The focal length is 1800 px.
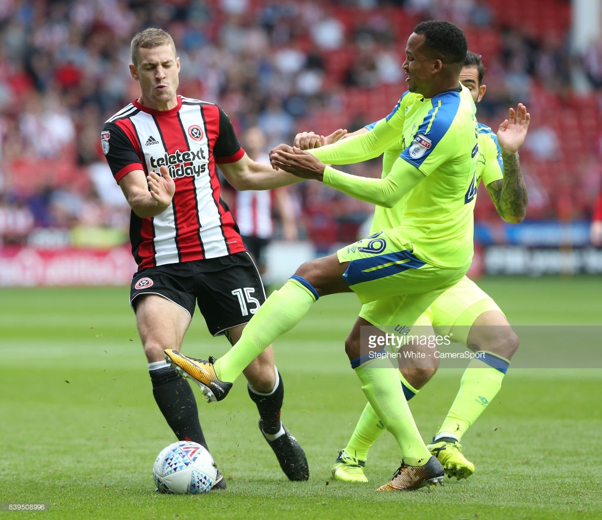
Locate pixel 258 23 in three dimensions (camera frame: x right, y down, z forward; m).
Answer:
(-1.16, -6.43, 48.97)

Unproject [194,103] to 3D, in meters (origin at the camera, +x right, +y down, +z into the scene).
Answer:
(-0.62, -0.91, 10.48)

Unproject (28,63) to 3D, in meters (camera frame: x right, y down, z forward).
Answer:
(-6.63, -4.77, 43.78)

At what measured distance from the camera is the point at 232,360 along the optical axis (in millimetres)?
8750

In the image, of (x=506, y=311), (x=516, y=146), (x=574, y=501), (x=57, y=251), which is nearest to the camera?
(x=574, y=501)

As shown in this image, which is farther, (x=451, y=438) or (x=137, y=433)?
(x=137, y=433)

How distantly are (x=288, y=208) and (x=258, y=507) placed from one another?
18.6m

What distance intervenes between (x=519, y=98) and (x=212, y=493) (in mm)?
40762

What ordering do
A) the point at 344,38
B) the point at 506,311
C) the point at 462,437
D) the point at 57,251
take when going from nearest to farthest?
the point at 462,437
the point at 506,311
the point at 57,251
the point at 344,38

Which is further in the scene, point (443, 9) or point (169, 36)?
point (443, 9)

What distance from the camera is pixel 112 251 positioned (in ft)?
125

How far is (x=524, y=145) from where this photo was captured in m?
47.5

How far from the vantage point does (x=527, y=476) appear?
975 cm

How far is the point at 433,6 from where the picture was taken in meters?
51.7

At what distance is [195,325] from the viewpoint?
26375mm

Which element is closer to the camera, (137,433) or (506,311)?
(137,433)

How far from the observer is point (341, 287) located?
9.01 meters

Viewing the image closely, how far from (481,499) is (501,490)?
0.41m

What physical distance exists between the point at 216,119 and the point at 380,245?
77.9 inches

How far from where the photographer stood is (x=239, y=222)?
22.5m

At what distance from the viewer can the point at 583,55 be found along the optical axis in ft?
164

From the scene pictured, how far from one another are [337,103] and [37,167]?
945cm

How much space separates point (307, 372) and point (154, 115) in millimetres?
8189
